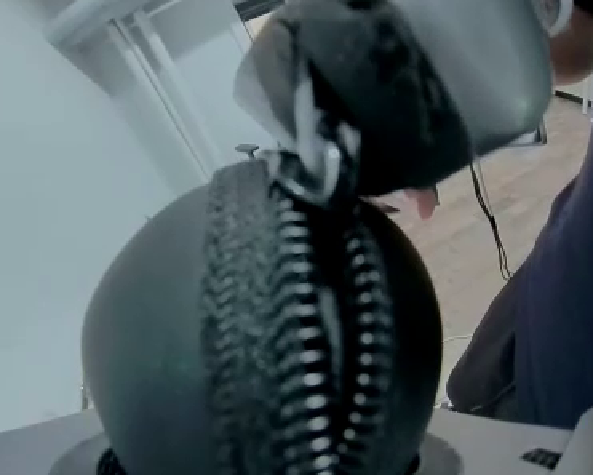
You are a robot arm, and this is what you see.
Q1. For this image, determine the depth of pixel (74, 255). Use a full sentence.
A1. Pixel (74, 255) lies at roughly 0.60 meters from the camera.

Q2. What's the range from the camera to pixel (197, 79)? Use a full sentence.
A2. The z-distance from the camera to pixel (197, 79) is 1.67 meters.

Q3. Tell me the distance between the camera and pixel (152, 131). Use a full sentence.
A3. The range from the camera to pixel (152, 131) is 1.71 meters.

Q4. What's the distance to pixel (213, 96) from the camera position? Use a full sentence.
A4. Pixel (213, 96) lies at roughly 1.77 meters from the camera.

